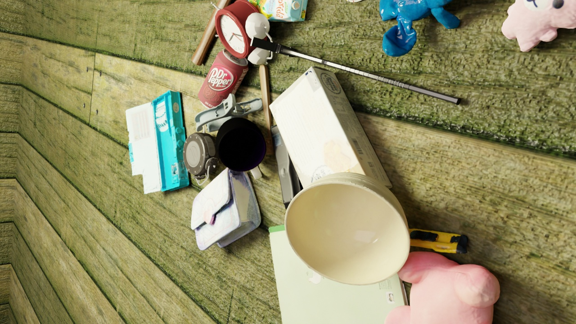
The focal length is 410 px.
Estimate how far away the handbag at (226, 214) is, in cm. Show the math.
Edges: (226, 168), (226, 246)
Real size across the view ~ 15.2 cm
Size in the image = 246 - 168 = 78 px
Distance = focal length * real size / size in the image = 410 * 15.2 / 78 = 79.9 cm
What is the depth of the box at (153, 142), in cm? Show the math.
Edges: (160, 95), (172, 190)
Real size across the view ~ 23.2 cm
Size in the image = sqrt((172 - 160)**2 + (190 - 95)**2) = 96 px
Distance = focal length * real size / size in the image = 410 * 23.2 / 96 = 99.1 cm
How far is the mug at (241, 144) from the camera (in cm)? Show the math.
Edges: (240, 117), (240, 171)
Real size across the view ~ 9.8 cm
Size in the image = 171 - 117 = 54 px
Distance = focal length * real size / size in the image = 410 * 9.8 / 54 = 74.4 cm
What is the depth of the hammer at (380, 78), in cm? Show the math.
Edges: (251, 40), (460, 100)
Real size across the view ~ 30.9 cm
Size in the image = sqrt((460 - 251)**2 + (100 - 40)**2) = 217 px
Distance = focal length * real size / size in the image = 410 * 30.9 / 217 = 58.4 cm
